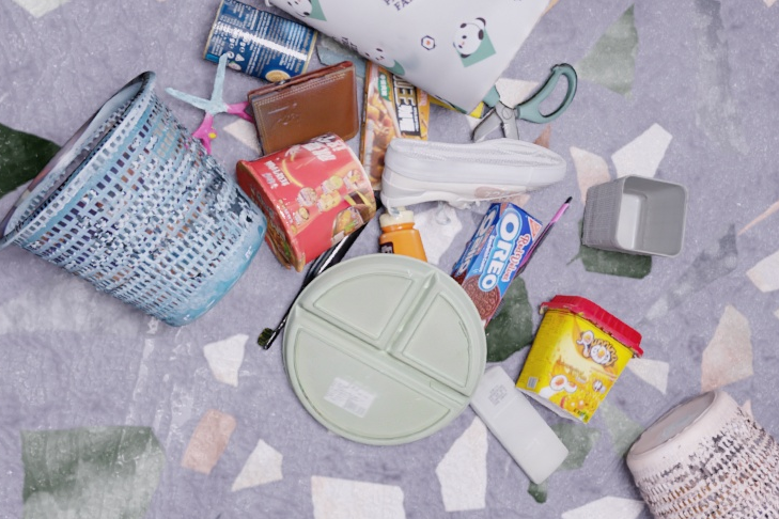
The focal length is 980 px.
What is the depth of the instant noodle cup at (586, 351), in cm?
116.6
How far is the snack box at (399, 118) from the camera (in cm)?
115.5
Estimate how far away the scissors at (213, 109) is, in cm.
108.3
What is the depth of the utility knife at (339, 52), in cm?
117.9
